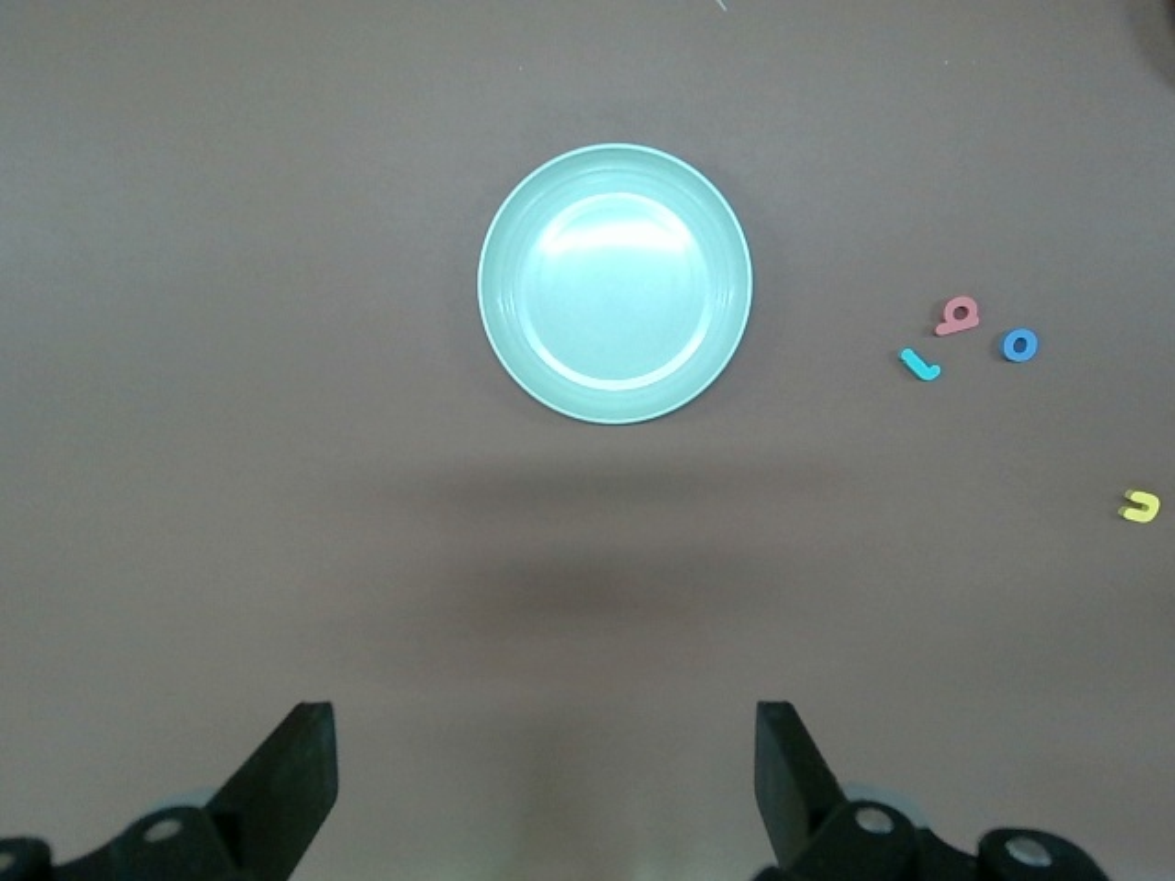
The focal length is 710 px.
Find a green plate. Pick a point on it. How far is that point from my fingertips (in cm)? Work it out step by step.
Where the fingertips would meet: at (548, 717), depth ≈ 16.4 cm
Green plate: at (614, 274), depth ≈ 52.9 cm
Ahead = object depth - fingertip depth = 52.9 - 16.4 = 36.5 cm
Right of the fingertips ≈ 2.6 cm
Down from the fingertips ≈ -19.2 cm
Distance = √(ahead² + right² + down²) = √(36.5² + 2.6² + (-19.2)²) = 41.3 cm
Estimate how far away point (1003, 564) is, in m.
0.569
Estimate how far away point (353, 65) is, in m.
0.511
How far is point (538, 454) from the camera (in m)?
0.562
